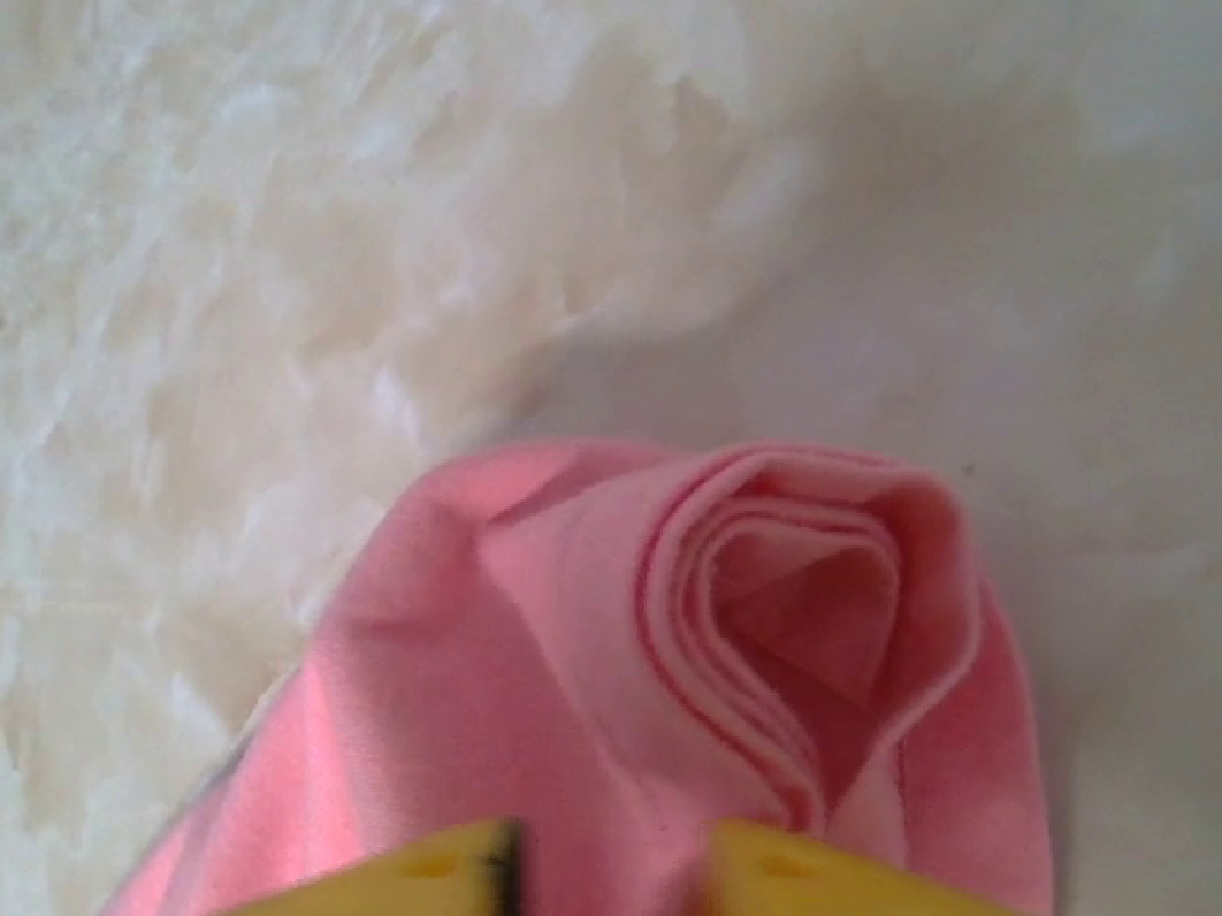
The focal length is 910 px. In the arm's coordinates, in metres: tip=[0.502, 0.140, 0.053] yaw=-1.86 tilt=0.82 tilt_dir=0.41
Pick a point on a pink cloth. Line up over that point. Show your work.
Pink cloth: pixel (611, 643)
Going straight down, the gripper lands at: (643, 852)
Offset right in the picture ≈ -0.001 m
Offset up in the picture ≈ 0.023 m
Picture right, in the arm's axes = (cos(yaw), sin(yaw)) = (cos(-1.86), sin(-1.86)) = (-0.285, -0.958)
Picture up, in the arm's axes = (-sin(yaw), cos(yaw)) = (0.958, -0.285)
Move = offset right × picture right + offset up × picture up = -0.001 × (-0.285, -0.958) + 0.023 × (0.958, -0.285) = (0.022, -0.006) m
Target = tip + move = (0.502, 0.140) + (0.022, -0.006) = (0.524, 0.134) m
Length of the move = √(0.022² + (-0.006)²) = 0.023 m
Lined up before the move (within 0.02 m)? 0.023 ≥ 0.02, so no
